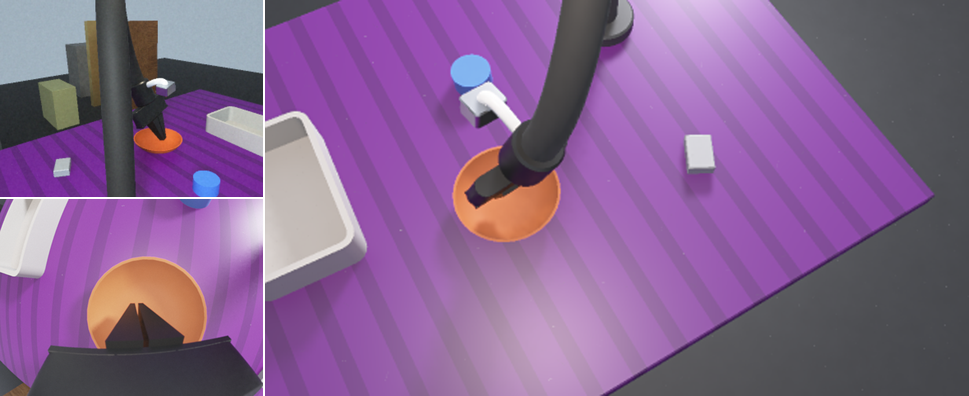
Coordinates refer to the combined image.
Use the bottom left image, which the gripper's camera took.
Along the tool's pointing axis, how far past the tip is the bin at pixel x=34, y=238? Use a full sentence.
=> Moving straight along its axis, the tool tip reaches the level of the bin at pixel x=34, y=238 after 49 mm.
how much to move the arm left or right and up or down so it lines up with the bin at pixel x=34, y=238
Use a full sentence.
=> You point straight at the bin at pixel x=34, y=238 after moving 147 mm left and 90 mm up.
